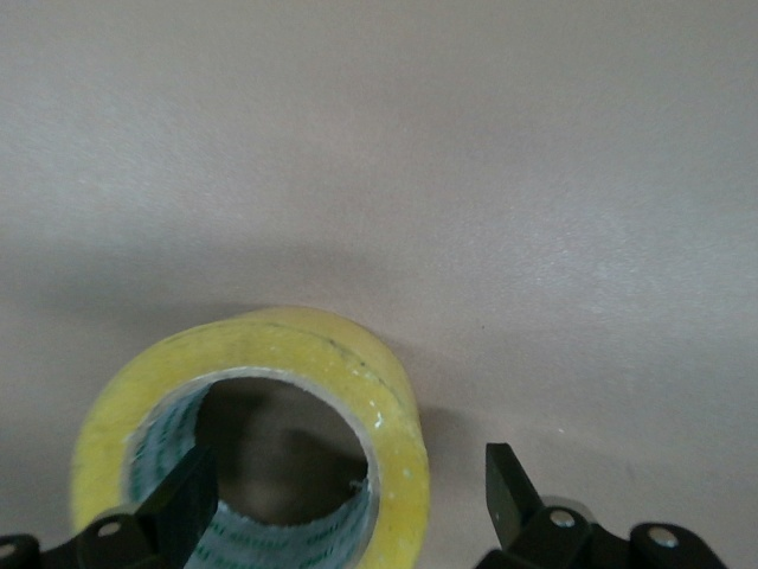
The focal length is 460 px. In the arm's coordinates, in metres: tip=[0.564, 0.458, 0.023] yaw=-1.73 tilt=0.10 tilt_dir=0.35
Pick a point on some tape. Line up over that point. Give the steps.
Tape: pixel (137, 432)
Where the gripper would land: (355, 440)
Offset right in the image ≈ -0.057 m
Offset up in the image ≈ 0.019 m
Image right, in the arm's axes = (cos(yaw), sin(yaw)) = (cos(-1.73), sin(-1.73)) = (-0.159, -0.987)
Image up, in the arm's axes = (-sin(yaw), cos(yaw)) = (0.987, -0.159)
Move = offset right * image right + offset up * image up = -0.057 * (-0.159, -0.987) + 0.019 * (0.987, -0.159) = (0.028, 0.053) m
Goal = tip + move = (0.564, 0.458) + (0.028, 0.053) = (0.592, 0.511) m
Distance to move = sqrt(0.028^2 + 0.053^2) = 0.060 m
Already lined up (within 0.02 m)? 0.060 >= 0.02, so no
